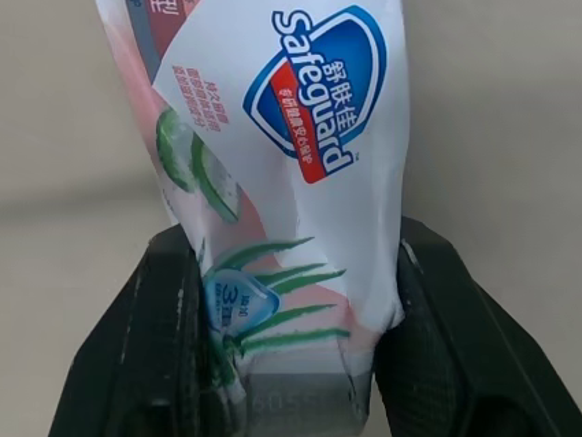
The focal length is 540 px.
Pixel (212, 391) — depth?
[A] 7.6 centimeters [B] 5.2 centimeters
[A] 7.6 centimeters
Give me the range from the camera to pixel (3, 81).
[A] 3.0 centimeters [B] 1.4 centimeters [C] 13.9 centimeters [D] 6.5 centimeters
[C] 13.9 centimeters
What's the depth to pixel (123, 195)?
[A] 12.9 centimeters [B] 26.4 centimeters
[A] 12.9 centimeters
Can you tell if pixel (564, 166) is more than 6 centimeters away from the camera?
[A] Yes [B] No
[A] Yes
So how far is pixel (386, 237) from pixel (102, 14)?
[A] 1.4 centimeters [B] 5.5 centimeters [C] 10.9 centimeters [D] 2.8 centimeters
[B] 5.5 centimeters
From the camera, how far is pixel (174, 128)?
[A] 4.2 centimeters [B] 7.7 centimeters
[B] 7.7 centimeters
